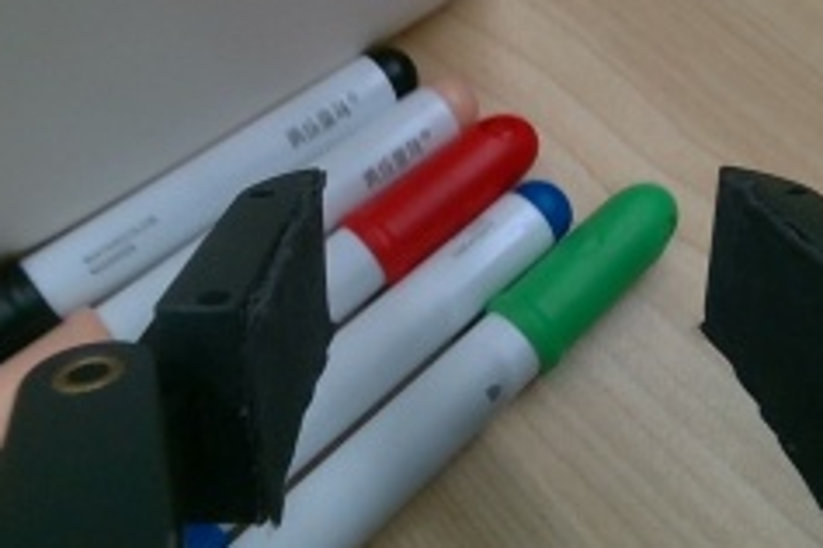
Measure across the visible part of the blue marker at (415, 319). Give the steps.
True size ≈ 1.4 cm
Edge pixels: (392, 293), (440, 347)
Apparent size = √((440 - 392)² + (347 - 293)²) = 72 px
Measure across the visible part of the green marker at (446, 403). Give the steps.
True size ≈ 1.3 cm
Edge pixels: (421, 376), (473, 432)
Apparent size = √((473 - 421)² + (432 - 376)²) = 76 px
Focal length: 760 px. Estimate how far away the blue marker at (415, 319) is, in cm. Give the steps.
Depth = focal length · true size / apparent size = 760 · 1.4 / 72 = 14.8 cm
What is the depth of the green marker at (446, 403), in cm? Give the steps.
Depth = focal length · true size / apparent size = 760 · 1.3 / 76 = 13.0 cm
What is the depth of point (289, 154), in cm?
15.7
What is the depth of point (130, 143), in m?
0.14
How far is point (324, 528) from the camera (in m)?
0.12
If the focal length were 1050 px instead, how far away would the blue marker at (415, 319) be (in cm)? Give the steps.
Depth = focal length · true size / apparent size = 1050 · 1.4 / 72 = 20.4 cm
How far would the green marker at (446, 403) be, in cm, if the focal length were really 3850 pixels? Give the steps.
Depth = focal length · true size / apparent size = 3850 · 1.3 / 76 = 65.9 cm
